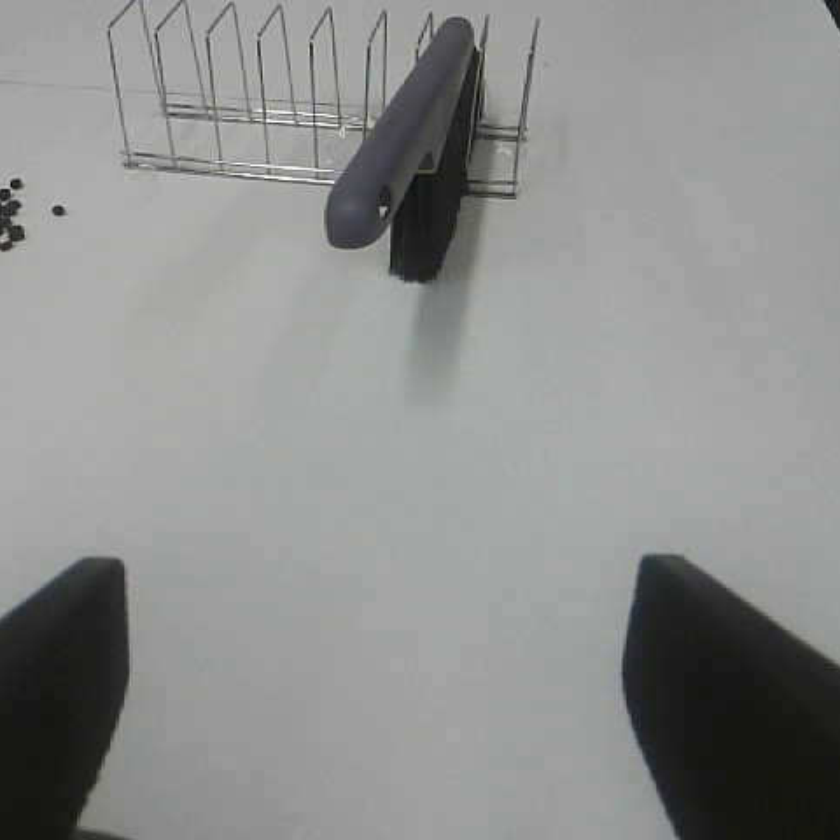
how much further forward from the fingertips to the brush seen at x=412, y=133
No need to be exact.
About 14 in, forward only.
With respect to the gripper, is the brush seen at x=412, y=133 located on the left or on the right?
The brush seen at x=412, y=133? right.
